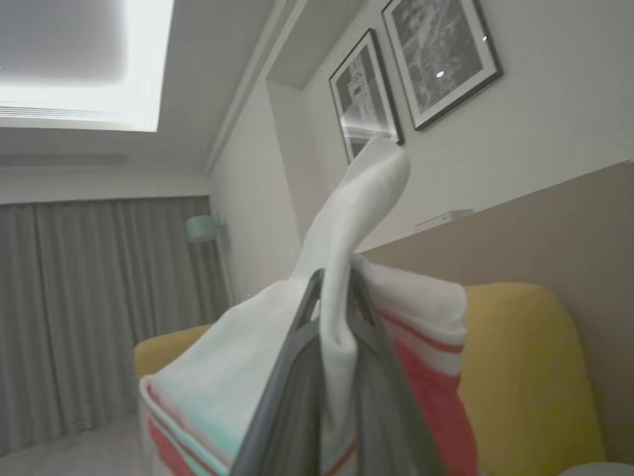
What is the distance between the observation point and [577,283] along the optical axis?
0.734 metres

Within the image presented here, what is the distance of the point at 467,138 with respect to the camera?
127.4 centimetres

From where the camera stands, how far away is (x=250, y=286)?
9.498ft

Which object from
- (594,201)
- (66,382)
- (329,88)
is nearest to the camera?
(594,201)

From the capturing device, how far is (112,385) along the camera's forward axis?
294.1 cm

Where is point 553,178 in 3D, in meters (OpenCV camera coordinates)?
(0.769, -0.195, 1.002)

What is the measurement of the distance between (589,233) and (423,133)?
895 millimetres

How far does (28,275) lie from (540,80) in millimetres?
3859

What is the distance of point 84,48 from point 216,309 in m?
2.449

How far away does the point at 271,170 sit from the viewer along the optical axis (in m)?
2.235

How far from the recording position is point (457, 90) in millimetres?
1248

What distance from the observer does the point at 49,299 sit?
2904 millimetres

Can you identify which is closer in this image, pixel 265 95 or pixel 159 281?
pixel 265 95

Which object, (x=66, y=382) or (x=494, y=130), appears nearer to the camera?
(x=494, y=130)

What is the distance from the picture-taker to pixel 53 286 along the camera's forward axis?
2.943 m

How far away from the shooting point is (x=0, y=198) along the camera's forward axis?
2889mm

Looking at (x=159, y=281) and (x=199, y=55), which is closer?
(x=199, y=55)

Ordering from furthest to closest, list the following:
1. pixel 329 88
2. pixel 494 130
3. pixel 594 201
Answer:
pixel 329 88
pixel 494 130
pixel 594 201

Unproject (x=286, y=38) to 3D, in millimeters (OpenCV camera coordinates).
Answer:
(-170, -1126, 1866)

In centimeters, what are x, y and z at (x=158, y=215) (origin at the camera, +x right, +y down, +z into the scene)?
(-169.1, -24.1, 354.3)

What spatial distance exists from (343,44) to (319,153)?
660 millimetres

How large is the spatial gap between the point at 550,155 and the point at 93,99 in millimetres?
2843

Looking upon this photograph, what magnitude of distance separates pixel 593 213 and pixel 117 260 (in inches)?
143.35
